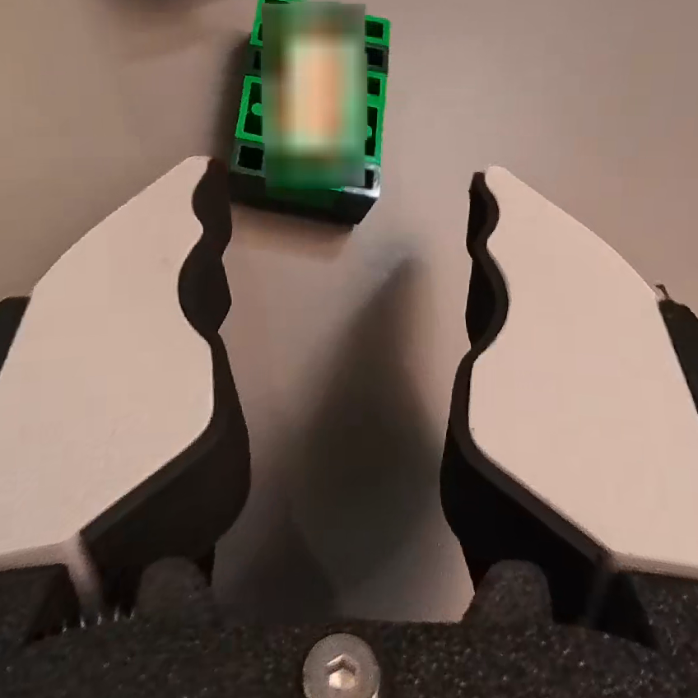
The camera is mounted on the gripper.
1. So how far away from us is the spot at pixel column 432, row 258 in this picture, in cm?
It's roughly 16.0 cm from the lens.
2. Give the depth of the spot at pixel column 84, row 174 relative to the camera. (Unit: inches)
About 5.6 in.
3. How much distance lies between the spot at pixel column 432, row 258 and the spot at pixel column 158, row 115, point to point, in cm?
I'd say 7.4 cm.
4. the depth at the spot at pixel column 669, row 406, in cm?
I'd say 7.9 cm.
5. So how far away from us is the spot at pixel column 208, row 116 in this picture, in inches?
It's about 5.9 in away.
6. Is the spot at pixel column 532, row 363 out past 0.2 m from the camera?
no
